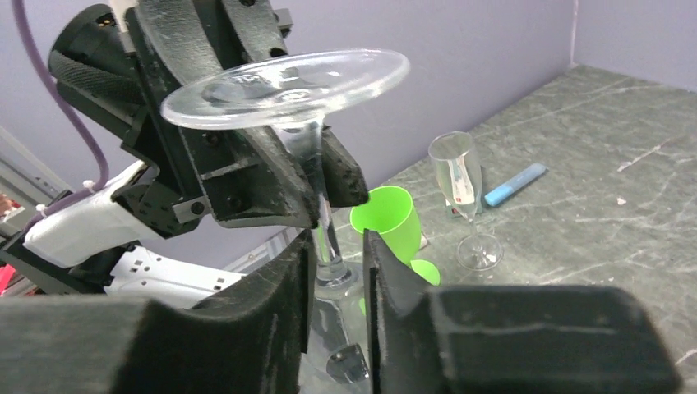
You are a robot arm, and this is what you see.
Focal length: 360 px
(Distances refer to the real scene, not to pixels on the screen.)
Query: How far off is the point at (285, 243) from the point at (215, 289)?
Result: Around 0.305 m.
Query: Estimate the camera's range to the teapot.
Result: No teapot in view, so I can't say.
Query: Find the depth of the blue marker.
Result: Looks like 0.593 m.
